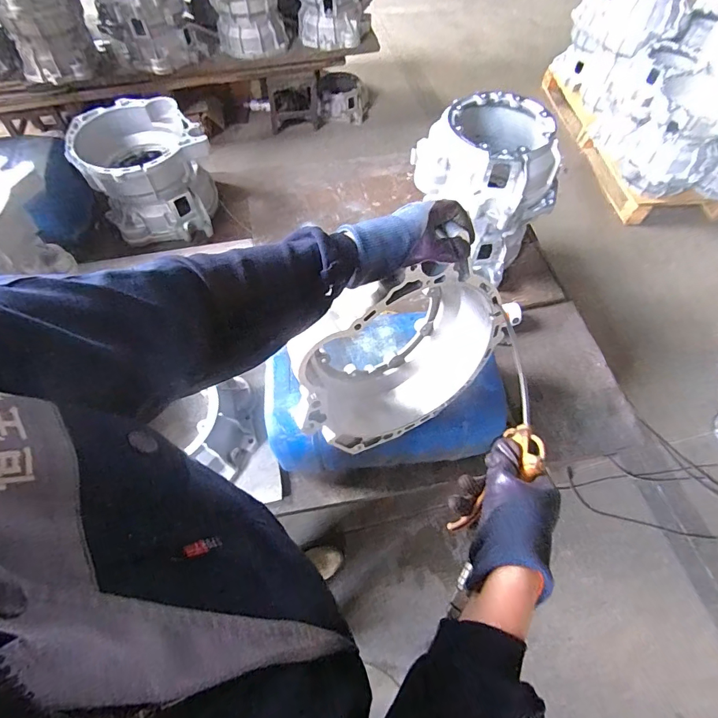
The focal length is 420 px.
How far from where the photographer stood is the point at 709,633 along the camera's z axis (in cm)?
114.6

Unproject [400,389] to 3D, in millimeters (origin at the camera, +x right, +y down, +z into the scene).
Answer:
(77, 57, 777)

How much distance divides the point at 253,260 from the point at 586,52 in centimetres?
249.1

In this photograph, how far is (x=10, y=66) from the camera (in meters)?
1.85

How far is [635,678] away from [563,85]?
260.6 cm

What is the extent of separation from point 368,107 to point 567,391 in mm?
2108

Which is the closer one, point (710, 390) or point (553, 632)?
point (553, 632)

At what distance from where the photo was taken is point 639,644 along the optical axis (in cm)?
114.8

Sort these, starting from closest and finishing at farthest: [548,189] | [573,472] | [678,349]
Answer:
1. [548,189]
2. [573,472]
3. [678,349]

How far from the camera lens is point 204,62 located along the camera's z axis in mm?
1918

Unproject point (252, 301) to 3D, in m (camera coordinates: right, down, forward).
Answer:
(-0.094, -0.051, 0.367)

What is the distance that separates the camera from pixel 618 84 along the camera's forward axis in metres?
1.83

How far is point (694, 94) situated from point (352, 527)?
2.08 metres

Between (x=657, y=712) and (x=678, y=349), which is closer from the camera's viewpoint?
(x=657, y=712)

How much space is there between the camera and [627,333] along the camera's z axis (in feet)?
5.53

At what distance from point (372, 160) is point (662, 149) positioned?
1.15 m

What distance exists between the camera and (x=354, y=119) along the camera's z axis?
7.609 feet

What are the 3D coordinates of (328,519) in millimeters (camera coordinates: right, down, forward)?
(-91, 487, 1271)

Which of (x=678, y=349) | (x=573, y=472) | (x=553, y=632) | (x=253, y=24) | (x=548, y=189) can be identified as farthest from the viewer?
(x=253, y=24)

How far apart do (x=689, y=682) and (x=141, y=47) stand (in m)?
2.97

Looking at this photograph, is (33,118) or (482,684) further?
(33,118)

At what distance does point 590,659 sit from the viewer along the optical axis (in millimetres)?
1144

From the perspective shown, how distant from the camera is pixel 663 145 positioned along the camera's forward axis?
5.265ft
